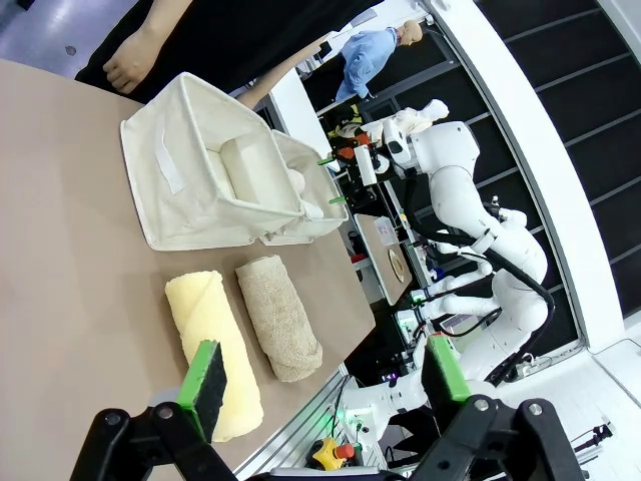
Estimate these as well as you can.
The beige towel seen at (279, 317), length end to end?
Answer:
8.2 in
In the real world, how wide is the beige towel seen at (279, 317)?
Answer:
3.5 in
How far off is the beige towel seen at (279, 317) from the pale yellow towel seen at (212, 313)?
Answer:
6.4 in
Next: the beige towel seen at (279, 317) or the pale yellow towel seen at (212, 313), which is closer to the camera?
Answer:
the pale yellow towel
